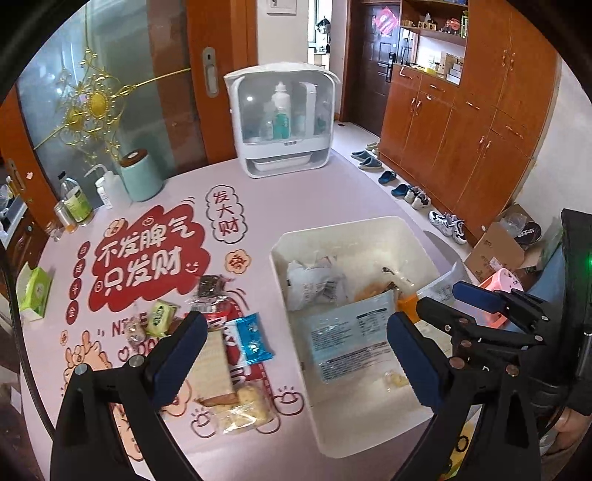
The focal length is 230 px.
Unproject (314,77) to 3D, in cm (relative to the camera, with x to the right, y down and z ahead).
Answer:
(4.8, -42.0, 43.2)

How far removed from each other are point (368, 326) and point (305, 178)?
1.437 feet

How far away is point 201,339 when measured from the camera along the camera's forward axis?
0.326 feet

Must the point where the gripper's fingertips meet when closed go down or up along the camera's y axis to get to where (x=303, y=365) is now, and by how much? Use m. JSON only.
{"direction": "down", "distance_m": 0.125}

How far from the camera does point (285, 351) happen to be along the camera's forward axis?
0.32 meters

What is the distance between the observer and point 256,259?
16.69 inches

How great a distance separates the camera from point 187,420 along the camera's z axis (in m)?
0.24

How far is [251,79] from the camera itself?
15.85 inches

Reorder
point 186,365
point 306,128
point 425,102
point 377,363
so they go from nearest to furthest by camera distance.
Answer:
point 186,365, point 377,363, point 306,128, point 425,102

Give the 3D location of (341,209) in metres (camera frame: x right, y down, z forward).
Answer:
(0.109, -0.095, 0.514)

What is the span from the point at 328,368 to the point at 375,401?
93 millimetres

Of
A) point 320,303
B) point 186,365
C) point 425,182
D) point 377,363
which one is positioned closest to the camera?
point 186,365

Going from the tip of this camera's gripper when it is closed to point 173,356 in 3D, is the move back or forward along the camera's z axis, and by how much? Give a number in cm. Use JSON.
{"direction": "back", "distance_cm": 5.7}

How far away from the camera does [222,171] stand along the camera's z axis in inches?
24.55

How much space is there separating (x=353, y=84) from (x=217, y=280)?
3273mm

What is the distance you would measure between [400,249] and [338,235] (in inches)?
4.93

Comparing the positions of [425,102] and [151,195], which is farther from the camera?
[425,102]

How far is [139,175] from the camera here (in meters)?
0.49

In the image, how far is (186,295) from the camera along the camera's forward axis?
1.213 ft

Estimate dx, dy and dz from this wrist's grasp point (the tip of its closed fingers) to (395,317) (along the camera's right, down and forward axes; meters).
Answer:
(0.050, -0.002, -0.031)

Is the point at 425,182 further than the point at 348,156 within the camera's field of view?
No

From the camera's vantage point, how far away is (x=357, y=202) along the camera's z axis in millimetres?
530

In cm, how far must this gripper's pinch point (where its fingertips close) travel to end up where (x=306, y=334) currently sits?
18.9

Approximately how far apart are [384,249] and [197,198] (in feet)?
1.53

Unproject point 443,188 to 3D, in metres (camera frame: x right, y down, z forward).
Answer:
(1.203, -0.504, 1.507)

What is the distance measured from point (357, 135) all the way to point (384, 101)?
1.916ft

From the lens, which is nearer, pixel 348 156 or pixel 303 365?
pixel 303 365
